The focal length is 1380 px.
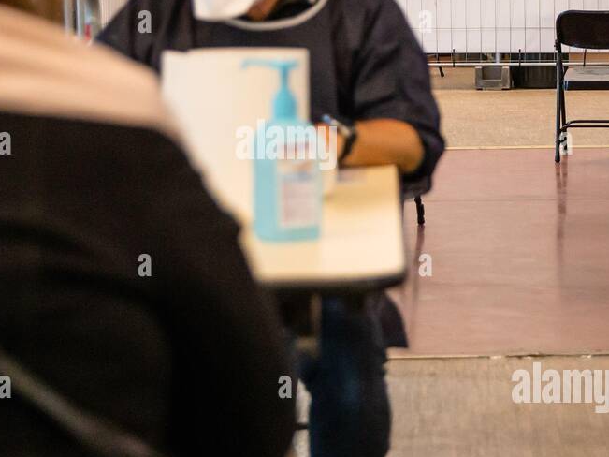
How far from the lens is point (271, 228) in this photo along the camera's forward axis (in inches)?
66.4

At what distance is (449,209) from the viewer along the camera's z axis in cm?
561

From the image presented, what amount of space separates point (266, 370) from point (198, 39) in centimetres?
131

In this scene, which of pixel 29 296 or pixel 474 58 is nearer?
pixel 29 296

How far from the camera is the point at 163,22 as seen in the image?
2.40m

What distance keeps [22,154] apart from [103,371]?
6.7 inches

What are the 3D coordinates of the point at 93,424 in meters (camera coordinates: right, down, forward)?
(-0.16, 0.14, 1.01)

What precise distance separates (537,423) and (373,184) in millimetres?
1298

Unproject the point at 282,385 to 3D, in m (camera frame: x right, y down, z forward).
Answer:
(-0.02, 0.13, 1.19)

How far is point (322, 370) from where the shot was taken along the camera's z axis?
92.5 inches

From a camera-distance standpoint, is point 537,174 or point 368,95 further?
point 537,174

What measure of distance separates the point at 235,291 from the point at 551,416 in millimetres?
2257

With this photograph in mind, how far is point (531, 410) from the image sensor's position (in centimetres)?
328

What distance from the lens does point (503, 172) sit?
21.1 feet

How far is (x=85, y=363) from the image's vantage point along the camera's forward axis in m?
1.01

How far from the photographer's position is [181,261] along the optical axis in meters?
1.06

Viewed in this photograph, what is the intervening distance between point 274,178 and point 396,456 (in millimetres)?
1470

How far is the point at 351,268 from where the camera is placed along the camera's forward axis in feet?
5.12

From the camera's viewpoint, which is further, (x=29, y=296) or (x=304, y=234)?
(x=304, y=234)

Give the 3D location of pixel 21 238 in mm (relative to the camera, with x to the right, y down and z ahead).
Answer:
(-203, 7, 988)

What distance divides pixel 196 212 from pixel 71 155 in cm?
11

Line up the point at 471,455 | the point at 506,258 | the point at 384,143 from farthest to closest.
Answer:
the point at 506,258
the point at 471,455
the point at 384,143

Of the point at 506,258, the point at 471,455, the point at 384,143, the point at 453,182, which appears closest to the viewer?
the point at 384,143
